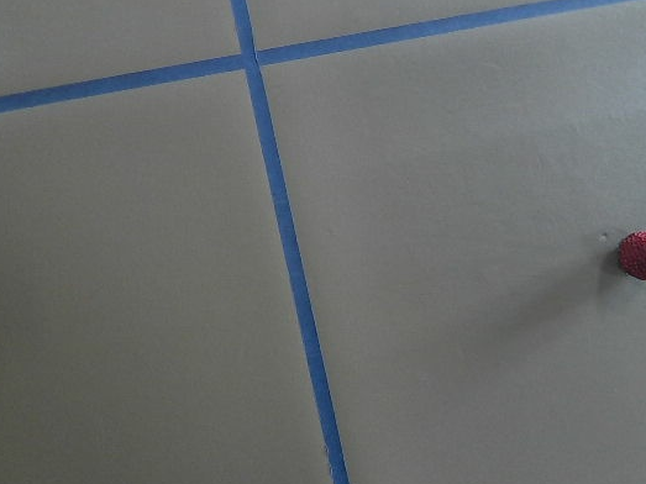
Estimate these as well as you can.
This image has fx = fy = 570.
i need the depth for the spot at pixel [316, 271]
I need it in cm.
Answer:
It's about 36.3 centimeters away.
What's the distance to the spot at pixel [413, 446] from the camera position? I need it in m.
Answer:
0.360 meters or so.
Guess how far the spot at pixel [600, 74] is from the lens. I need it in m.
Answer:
Estimated at 0.384 meters.
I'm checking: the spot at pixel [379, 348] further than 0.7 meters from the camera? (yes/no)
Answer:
no
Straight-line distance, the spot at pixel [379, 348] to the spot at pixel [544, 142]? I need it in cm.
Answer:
Around 17.4 centimeters.
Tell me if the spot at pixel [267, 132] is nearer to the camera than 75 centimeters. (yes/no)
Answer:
yes
